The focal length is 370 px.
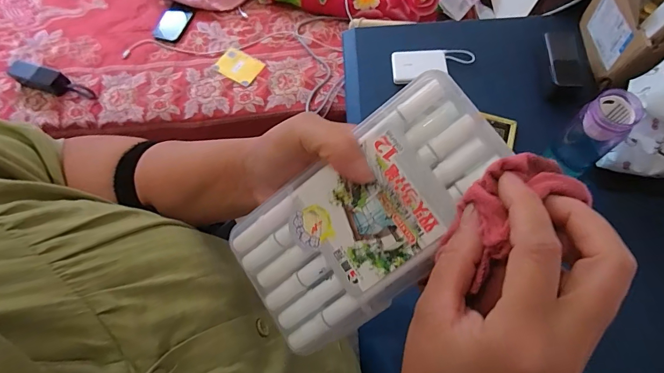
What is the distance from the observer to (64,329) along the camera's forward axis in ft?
0.59

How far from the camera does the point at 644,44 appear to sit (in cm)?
57.8

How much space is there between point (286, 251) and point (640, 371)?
26.56 inches

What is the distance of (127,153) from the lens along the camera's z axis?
0.31 metres

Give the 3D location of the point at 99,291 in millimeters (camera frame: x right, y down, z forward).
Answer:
(-114, 52, 196)

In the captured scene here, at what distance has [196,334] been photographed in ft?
0.70

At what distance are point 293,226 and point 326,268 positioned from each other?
32mm

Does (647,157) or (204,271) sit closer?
(204,271)

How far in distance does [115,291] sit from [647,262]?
2.635 ft

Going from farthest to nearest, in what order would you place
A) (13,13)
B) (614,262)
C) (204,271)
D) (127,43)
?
(13,13) > (127,43) > (204,271) > (614,262)

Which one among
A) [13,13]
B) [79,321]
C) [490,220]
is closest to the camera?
[490,220]

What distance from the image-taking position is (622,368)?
0.57m

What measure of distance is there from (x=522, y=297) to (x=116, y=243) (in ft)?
0.69

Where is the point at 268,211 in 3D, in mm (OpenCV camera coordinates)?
(-39, 16, 239)

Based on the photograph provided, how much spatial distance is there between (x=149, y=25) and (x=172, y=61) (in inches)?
7.17

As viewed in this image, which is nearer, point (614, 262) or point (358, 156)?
point (614, 262)

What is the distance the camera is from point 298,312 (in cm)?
22.7

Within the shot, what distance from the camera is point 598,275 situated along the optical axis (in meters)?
0.13

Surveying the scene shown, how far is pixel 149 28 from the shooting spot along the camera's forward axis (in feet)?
4.30

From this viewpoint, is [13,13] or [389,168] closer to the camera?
[389,168]

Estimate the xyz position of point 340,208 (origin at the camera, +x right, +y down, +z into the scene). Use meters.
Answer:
(0.006, 0.013, 0.217)

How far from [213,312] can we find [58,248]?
0.277 feet

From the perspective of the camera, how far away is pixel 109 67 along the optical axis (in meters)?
1.26
